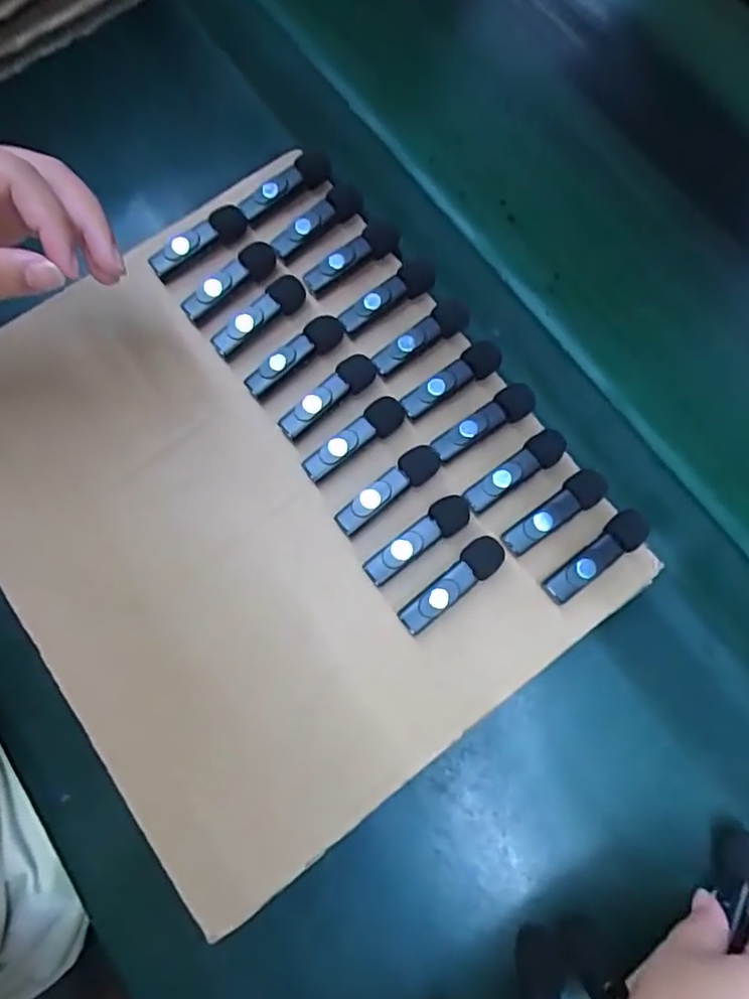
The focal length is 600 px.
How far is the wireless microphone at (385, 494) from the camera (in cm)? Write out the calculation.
Edge pixels: (337, 525), (435, 452)
Actual size across the line of sight ≈ 6.7 cm
Size in pixels = √((435 − 337)² + (525 − 452)²) = 122 px
Distance from the camera = focal length × actual size ÷ size in pixels = 600 × 6.7 ÷ 122 = 33.0 cm
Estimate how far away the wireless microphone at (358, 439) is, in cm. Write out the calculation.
Edge pixels: (305, 472), (400, 405)
Actual size across the line of sight ≈ 6.6 cm
Size in pixels = √((400 − 305)² + (472 − 405)²) = 116 px
Distance from the camera = focal length × actual size ÷ size in pixels = 600 × 6.6 ÷ 116 = 34.1 cm
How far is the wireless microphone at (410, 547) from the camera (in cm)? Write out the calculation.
Edge pixels: (368, 576), (467, 502)
Actual size across the line of sight ≈ 6.6 cm
Size in pixels = √((467 − 368)² + (576 − 502)²) = 124 px
Distance from the camera = focal length × actual size ÷ size in pixels = 600 × 6.6 ÷ 124 = 31.9 cm
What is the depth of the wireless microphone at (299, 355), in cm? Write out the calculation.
Edge pixels: (247, 387), (340, 321)
Actual size across the line of sight ≈ 6.6 cm
Size in pixels = √((340 − 247)² + (387 − 321)²) = 114 px
Distance from the camera = focal length × actual size ÷ size in pixels = 600 × 6.6 ÷ 114 = 34.7 cm
